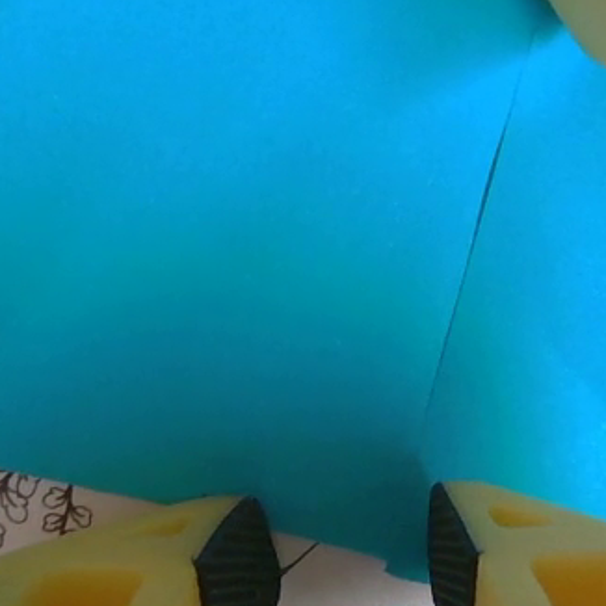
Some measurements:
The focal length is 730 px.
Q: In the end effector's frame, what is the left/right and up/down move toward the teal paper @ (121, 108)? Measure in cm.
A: left 2.5 cm / up 5.0 cm
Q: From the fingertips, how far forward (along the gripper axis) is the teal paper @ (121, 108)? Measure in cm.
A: ~1.2 cm
